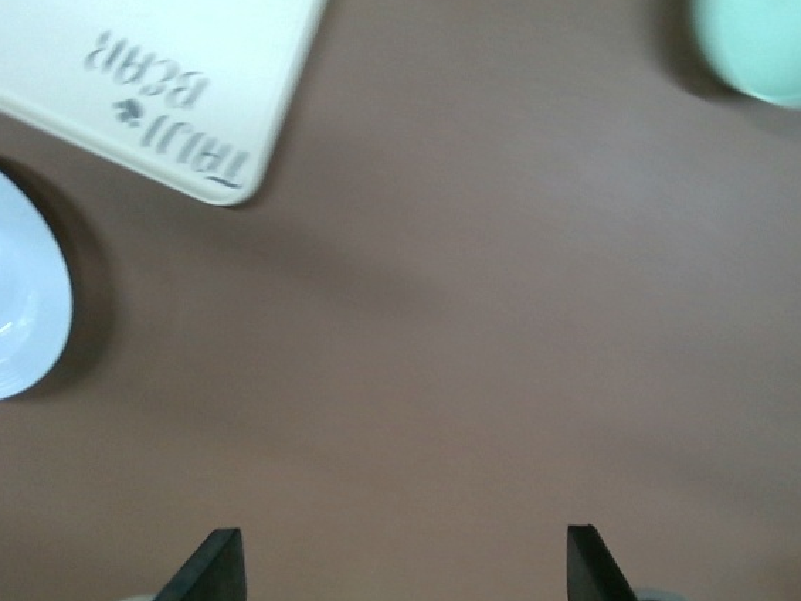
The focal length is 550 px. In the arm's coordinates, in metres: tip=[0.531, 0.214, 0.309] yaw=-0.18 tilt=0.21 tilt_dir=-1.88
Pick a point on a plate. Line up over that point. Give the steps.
Plate: at (29, 282)
Going straight down, the gripper lands at: (436, 287)
Gap right in the image ≈ -0.330 m
Gap up in the image ≈ 0.011 m
Image right, in the arm's axes = (cos(yaw), sin(yaw)) = (cos(-0.18), sin(-0.18)) = (0.984, -0.179)
Image up, in the arm's axes = (-sin(yaw), cos(yaw)) = (0.179, 0.984)
Move = gap right · image right + gap up · image up = -0.330 · (0.984, -0.179) + 0.011 · (0.179, 0.984) = (-0.323, 0.070) m
New position = tip + move = (0.531, 0.214) + (-0.323, 0.070) = (0.208, 0.284) m
Length of the move = √((-0.323)² + 0.070²) = 0.330 m
Lined up before the move (within 0.02 m)? 0.330 ≥ 0.02, so no
